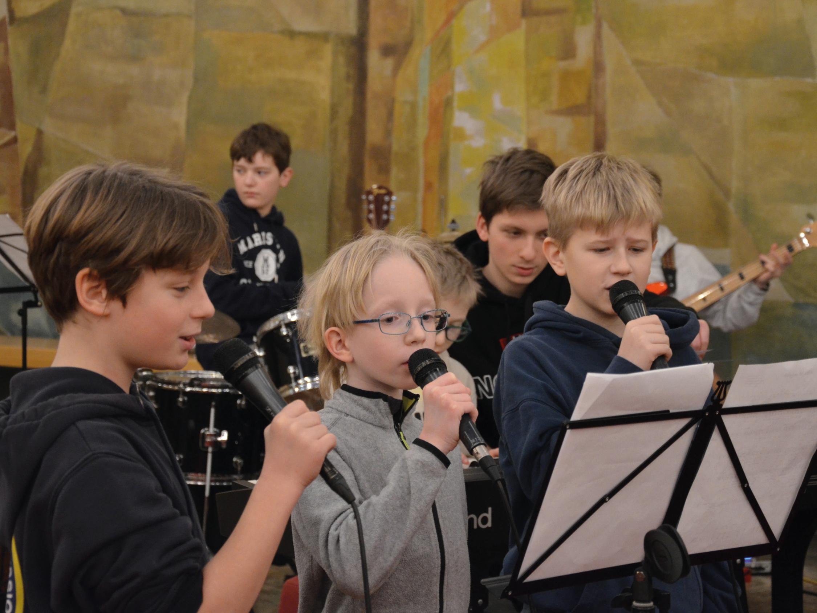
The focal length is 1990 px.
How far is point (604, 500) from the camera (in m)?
2.618
